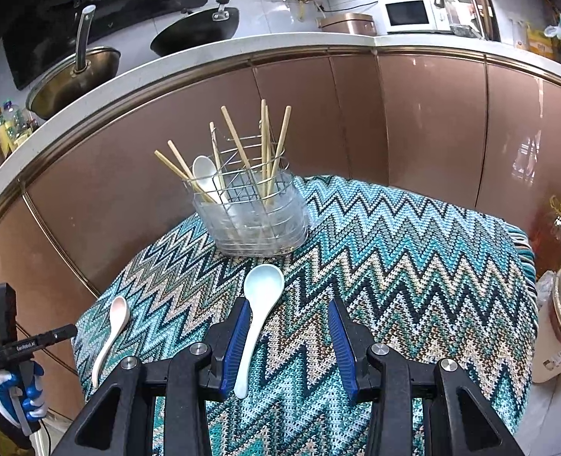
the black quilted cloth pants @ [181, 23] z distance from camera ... no black quilted cloth pants in this image
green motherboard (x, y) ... green motherboard not found
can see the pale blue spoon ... yes
